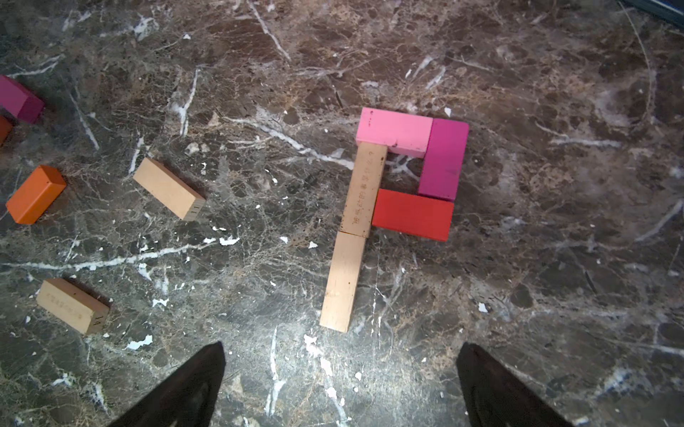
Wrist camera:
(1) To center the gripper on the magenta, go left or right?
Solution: right
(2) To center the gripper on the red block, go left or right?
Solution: right
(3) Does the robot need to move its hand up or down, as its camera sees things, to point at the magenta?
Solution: up
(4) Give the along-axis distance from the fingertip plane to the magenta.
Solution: approx. 13.2 centimeters
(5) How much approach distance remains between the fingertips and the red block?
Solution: approx. 11.4 centimeters
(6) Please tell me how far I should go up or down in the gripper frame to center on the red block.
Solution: 0.5 centimeters up
